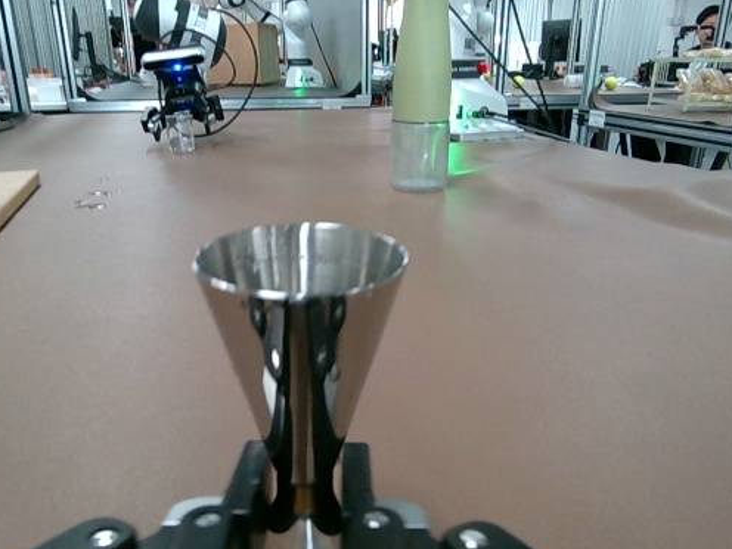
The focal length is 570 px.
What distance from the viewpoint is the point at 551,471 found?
0.756 feet

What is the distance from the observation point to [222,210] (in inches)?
23.88

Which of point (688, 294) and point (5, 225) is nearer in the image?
point (688, 294)

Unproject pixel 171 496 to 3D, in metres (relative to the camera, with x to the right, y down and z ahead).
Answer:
(-0.073, 0.083, 0.212)

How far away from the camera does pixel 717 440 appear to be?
0.824 feet

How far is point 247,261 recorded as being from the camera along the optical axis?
0.137 meters

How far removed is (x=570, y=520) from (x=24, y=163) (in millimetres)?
943

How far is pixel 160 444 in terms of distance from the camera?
0.240 metres

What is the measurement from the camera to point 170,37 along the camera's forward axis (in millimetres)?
1138

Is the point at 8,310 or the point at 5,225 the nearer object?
the point at 8,310

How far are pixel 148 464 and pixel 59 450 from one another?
40 mm

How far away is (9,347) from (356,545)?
28.8 cm

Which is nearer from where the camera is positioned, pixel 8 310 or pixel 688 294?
pixel 8 310

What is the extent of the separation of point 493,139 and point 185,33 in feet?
2.164

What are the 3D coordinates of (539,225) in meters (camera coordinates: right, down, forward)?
(0.169, -0.049, 0.567)

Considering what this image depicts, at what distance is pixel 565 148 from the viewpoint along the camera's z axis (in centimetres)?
104.1

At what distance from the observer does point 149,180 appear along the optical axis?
2.482ft

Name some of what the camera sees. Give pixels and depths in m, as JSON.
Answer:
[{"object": "jigger", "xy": [300, 300], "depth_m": 0.107}]
